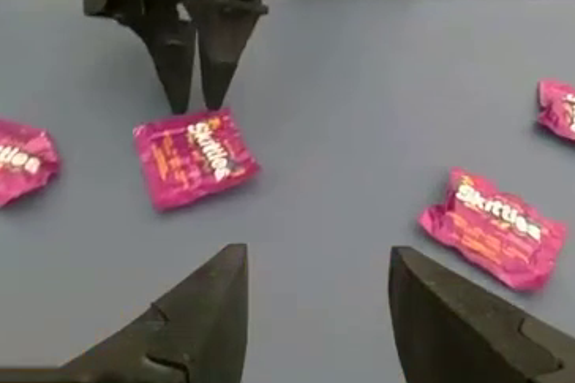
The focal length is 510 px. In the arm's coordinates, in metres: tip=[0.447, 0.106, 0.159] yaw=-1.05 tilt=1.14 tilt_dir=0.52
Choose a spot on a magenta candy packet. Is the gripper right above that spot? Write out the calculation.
Magenta candy packet: at (196, 159)
Spot straight below the gripper: below the picture
Offset right in the picture ≈ -0.063 m
Offset up in the picture ≈ 0.185 m
Picture right, in the arm's axes = (cos(yaw), sin(yaw)) = (cos(-1.05), sin(-1.05)) = (0.498, -0.867)
Picture up, in the arm's axes = (-sin(yaw), cos(yaw)) = (0.867, 0.498)
Move = offset right × picture right + offset up × picture up = -0.063 × (0.498, -0.867) + 0.185 × (0.867, 0.498) = (0.129, 0.147) m
New position = tip + move = (0.447, 0.106) + (0.129, 0.147) = (0.576, 0.253) m
Length of the move = √(0.129² + 0.147²) = 0.196 m
Lined up (within 0.02 m)? 0.196 ≥ 0.02, so no
